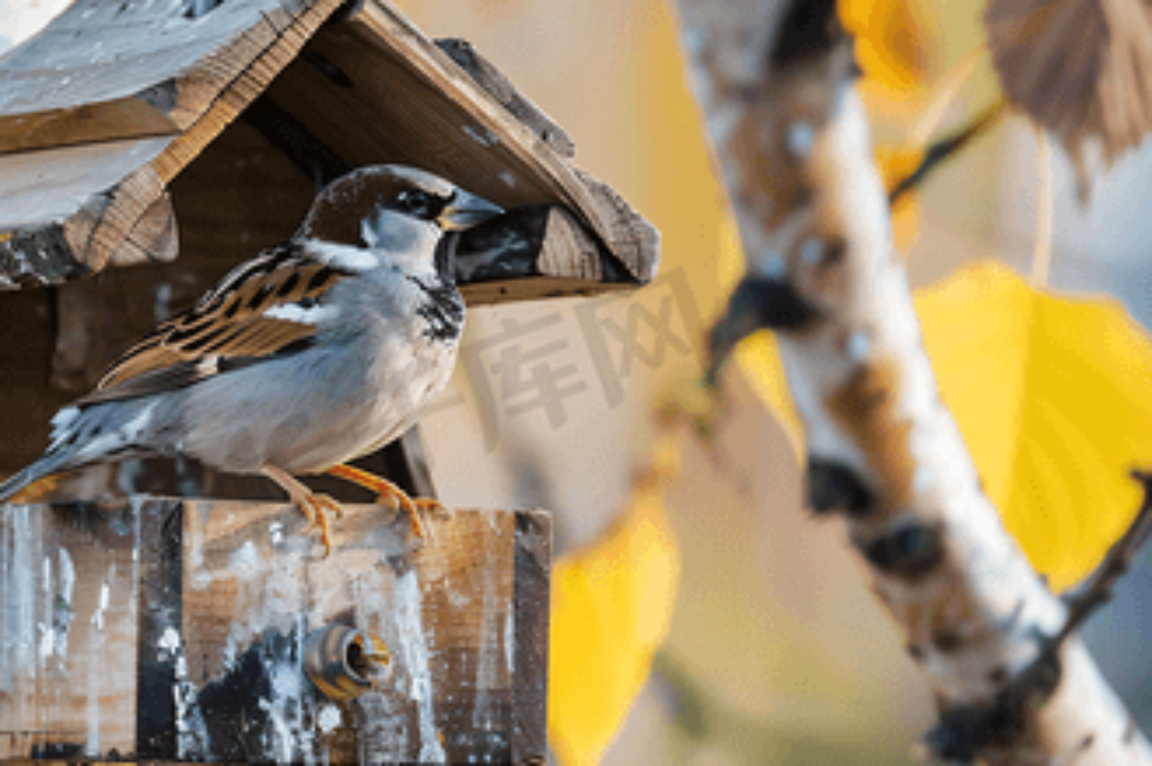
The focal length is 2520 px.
1. Let me check the distance from the wooden birdhouse @ [187, 547] to the yellow leaf @ [1052, 410]. Measure in mm.
267
2. Nearer to camera: the yellow leaf @ [1052, 410], or the wooden birdhouse @ [187, 547]?
wooden birdhouse
3. Work out how far the sparrow @ [288, 355] is from the camera's viewpoint. Measure in mm.
540
